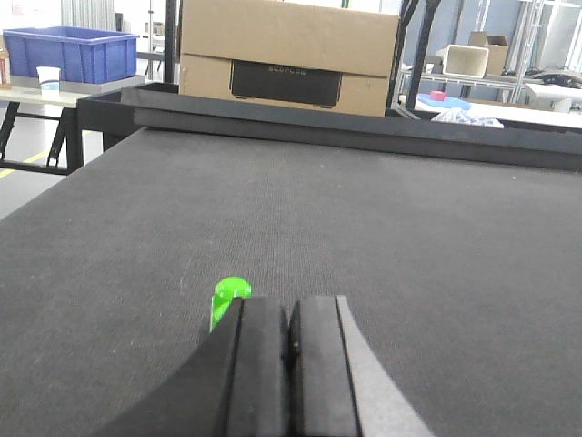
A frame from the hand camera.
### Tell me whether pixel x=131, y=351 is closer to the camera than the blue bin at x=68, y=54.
Yes

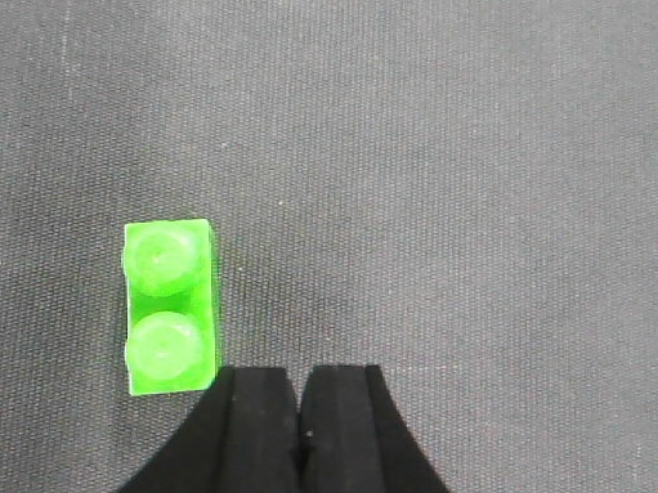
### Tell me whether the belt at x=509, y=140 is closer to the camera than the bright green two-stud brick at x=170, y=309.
No

